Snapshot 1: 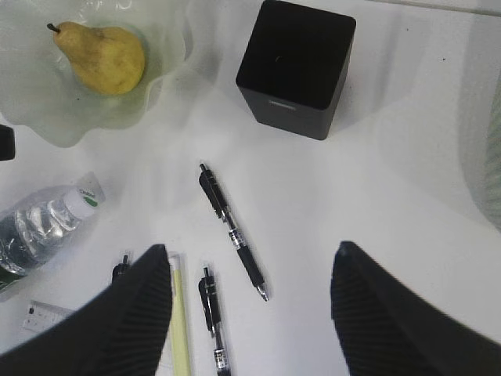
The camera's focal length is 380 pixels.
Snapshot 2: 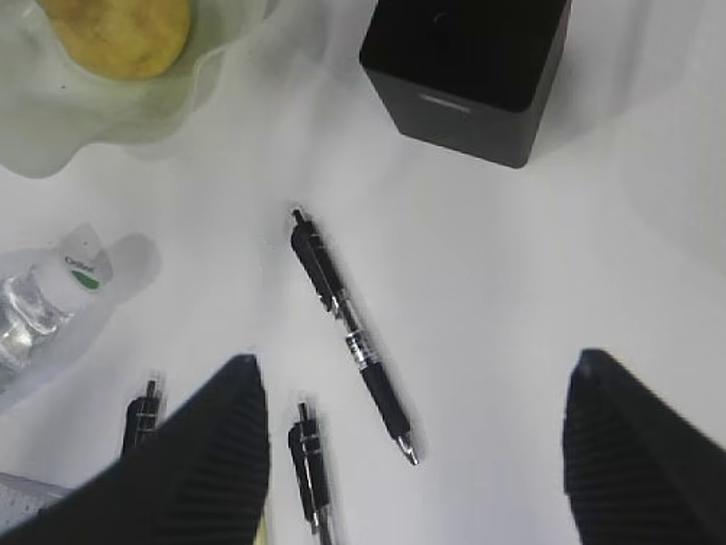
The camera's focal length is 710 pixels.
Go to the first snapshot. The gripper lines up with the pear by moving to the left.
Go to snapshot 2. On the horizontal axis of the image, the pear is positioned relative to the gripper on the left.
